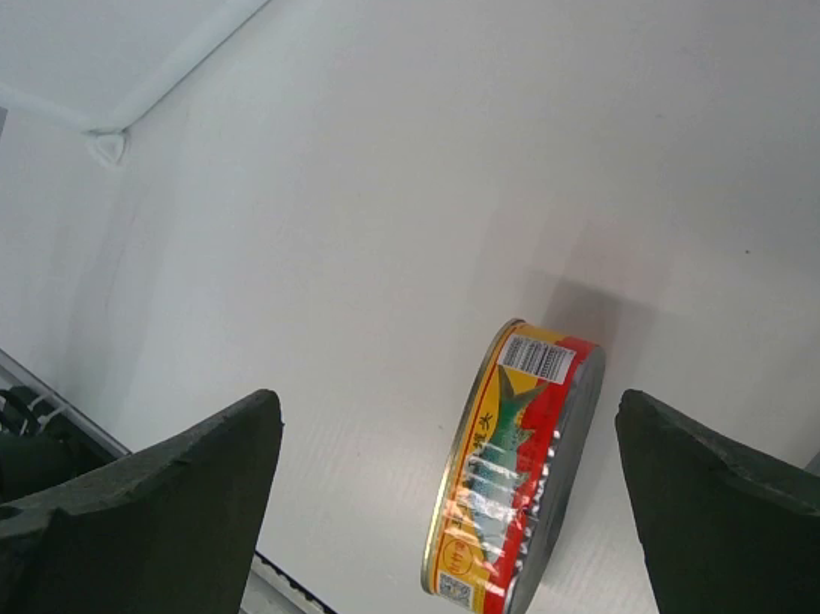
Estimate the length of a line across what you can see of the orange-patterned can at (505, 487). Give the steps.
Physical size ≈ 13.3 cm
Edge pixels: (467, 608), (555, 332)
Size in the image = √((555 − 467)² + (608 − 332)²) = 290 px
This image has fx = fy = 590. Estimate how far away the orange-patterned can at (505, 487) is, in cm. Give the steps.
Depth = focal length × physical size / size in the image = 590 × 13.3 / 290 = 27.1 cm
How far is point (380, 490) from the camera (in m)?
0.360
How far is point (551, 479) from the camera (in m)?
0.257
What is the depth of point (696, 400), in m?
0.286
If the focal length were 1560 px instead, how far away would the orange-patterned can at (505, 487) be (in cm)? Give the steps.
Depth = focal length × physical size / size in the image = 1560 × 13.3 / 290 = 71.5 cm
